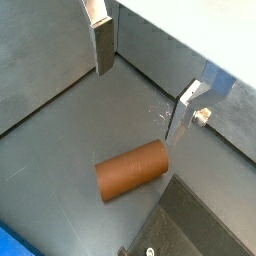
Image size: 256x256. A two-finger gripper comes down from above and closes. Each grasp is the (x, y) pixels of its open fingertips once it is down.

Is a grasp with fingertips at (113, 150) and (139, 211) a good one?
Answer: Yes

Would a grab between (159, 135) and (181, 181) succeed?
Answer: No

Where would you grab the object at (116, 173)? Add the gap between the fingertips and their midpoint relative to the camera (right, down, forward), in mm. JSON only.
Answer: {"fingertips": [[127, 149], [146, 201]], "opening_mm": 69, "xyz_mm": [17, 50, 238]}

